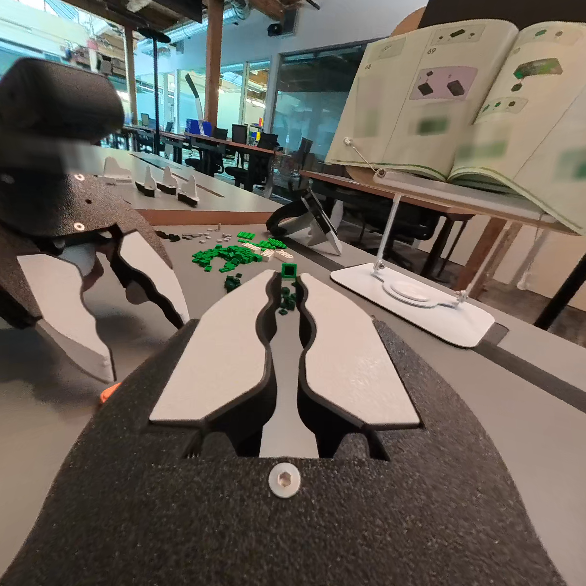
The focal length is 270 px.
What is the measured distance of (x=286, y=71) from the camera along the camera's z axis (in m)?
4.995

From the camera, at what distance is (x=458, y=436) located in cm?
6.1

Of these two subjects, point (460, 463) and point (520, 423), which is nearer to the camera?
point (460, 463)

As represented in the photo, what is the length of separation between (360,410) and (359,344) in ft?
0.077

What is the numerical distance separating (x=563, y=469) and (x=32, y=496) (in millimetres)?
336

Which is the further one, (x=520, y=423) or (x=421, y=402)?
(x=520, y=423)

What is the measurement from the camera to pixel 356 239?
3.501m

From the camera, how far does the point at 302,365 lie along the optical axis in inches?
3.05

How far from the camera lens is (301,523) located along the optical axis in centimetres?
4.4

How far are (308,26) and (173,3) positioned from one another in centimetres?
204.9

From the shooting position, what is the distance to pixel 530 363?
329 millimetres

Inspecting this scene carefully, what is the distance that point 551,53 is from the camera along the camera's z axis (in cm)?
28.4

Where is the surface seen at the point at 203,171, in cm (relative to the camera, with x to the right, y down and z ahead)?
(-134.0, -179.9, 397.0)

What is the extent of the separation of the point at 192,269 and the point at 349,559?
37.3 cm

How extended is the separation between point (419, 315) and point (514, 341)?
13.2 cm

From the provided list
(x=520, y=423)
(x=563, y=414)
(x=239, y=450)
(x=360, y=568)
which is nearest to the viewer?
(x=360, y=568)

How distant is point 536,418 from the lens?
0.244 meters

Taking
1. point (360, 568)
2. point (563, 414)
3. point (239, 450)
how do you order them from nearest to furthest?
point (360, 568) < point (239, 450) < point (563, 414)

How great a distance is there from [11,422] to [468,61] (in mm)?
537

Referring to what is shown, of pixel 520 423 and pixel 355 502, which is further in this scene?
pixel 520 423

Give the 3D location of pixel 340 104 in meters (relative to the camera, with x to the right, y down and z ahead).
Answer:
(0.754, -3.027, 4.362)

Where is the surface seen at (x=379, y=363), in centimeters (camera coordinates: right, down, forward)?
(2.5, 2.1, 7.9)

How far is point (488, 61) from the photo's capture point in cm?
31.7
